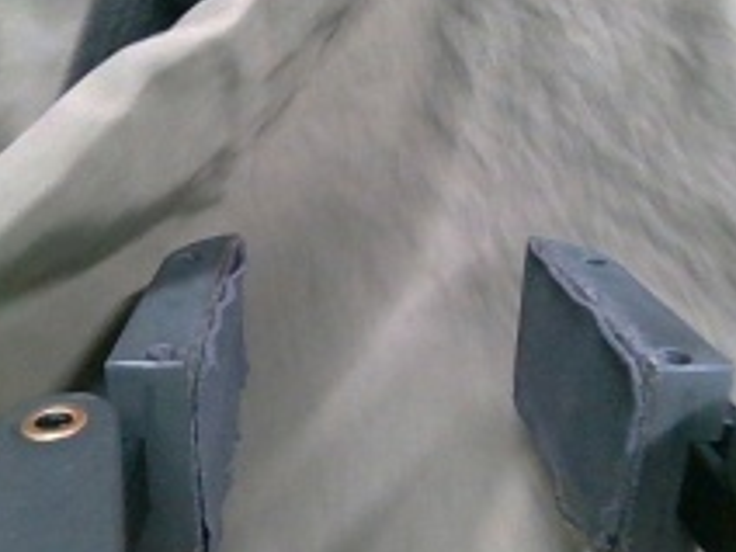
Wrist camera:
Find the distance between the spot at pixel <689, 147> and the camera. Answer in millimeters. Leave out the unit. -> 234
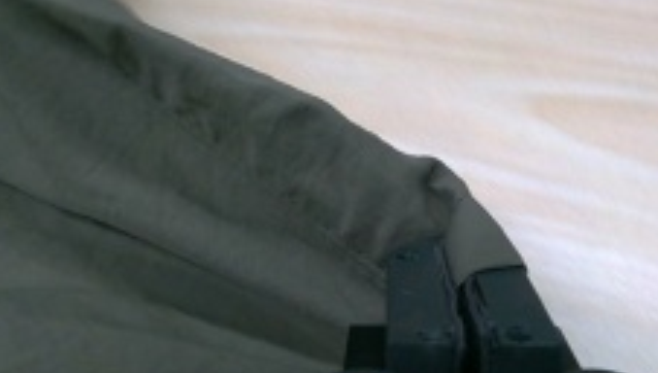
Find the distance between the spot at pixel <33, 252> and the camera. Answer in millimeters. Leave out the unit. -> 179
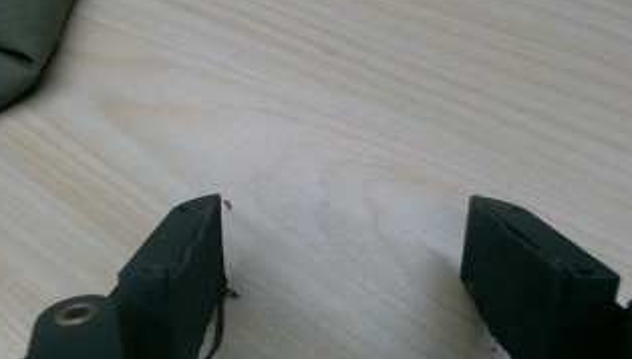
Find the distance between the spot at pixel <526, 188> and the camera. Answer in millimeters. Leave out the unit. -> 127
